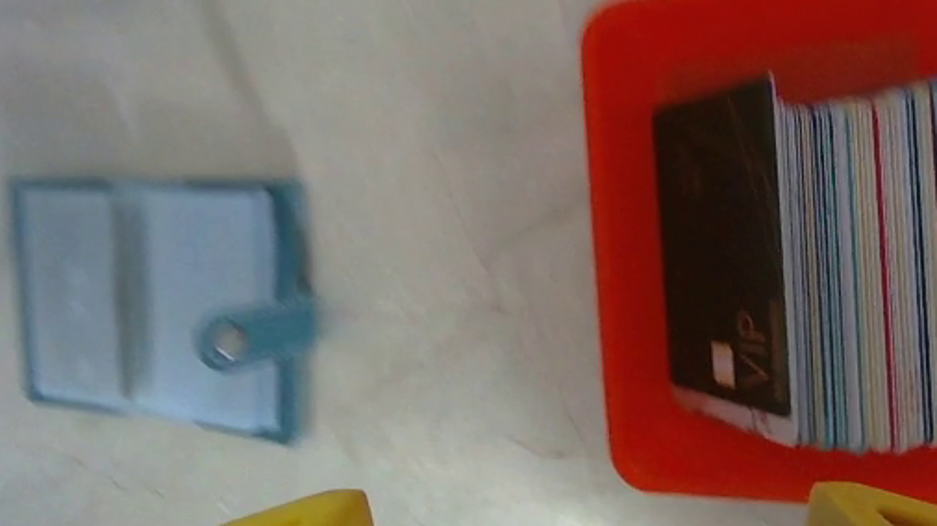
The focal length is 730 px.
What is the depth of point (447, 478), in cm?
26.7
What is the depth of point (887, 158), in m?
0.173
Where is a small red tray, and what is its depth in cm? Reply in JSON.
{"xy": [621, 254], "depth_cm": 21.1}
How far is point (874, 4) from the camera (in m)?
0.181
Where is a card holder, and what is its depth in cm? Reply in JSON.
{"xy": [167, 297], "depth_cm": 30.2}
